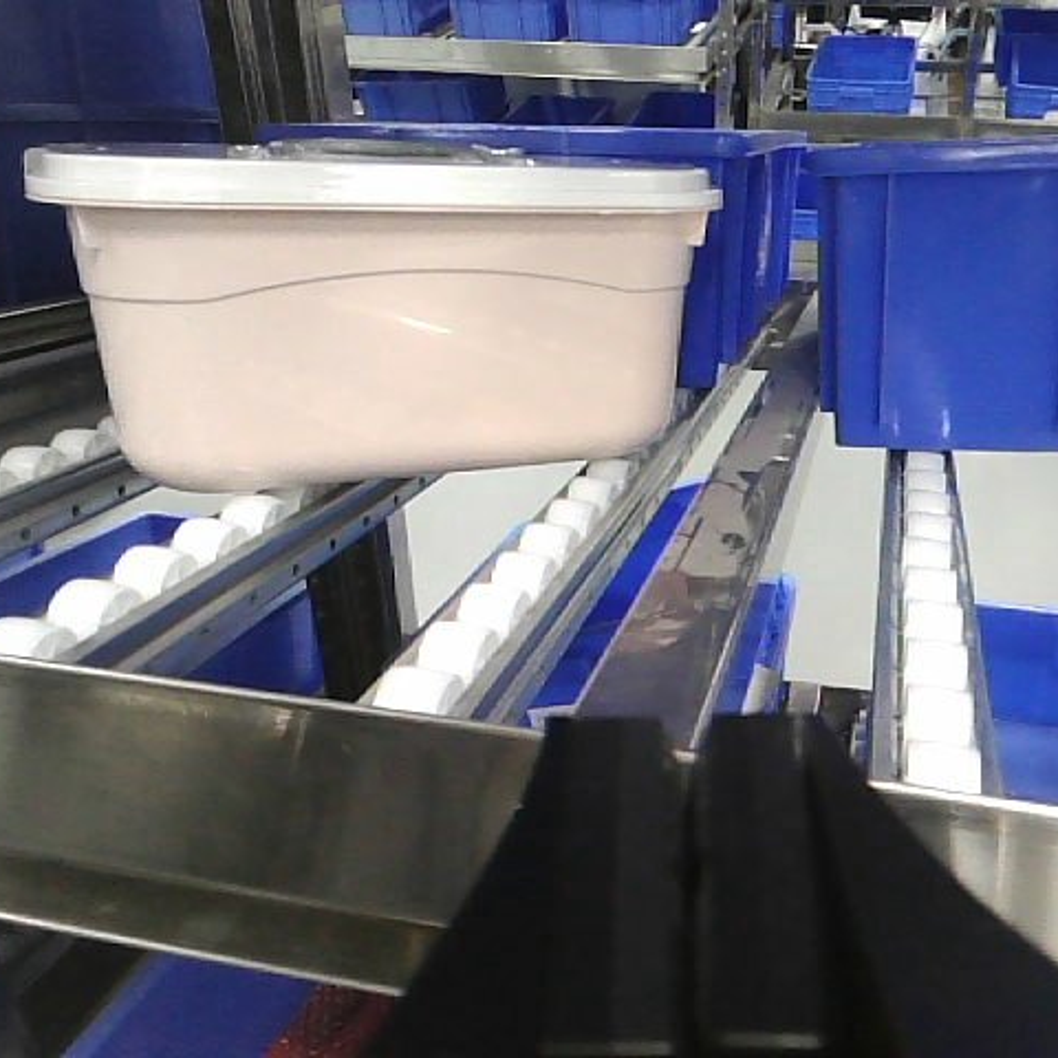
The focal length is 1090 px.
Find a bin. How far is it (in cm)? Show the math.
Pixel: (393, 309)
Edge pixels: (93, 320), (681, 311)
Apparent size = √((681 - 93)² + (320 - 311)²) = 588 px
Physical size ≈ 27.1 cm
Depth = focal length × physical size / apparent size = 1090 × 27.1 / 588 = 50.2 cm
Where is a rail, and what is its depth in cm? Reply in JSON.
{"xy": [239, 796], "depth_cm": 31.4}
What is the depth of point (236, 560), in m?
0.47
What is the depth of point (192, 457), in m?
0.49
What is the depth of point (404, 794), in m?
0.30
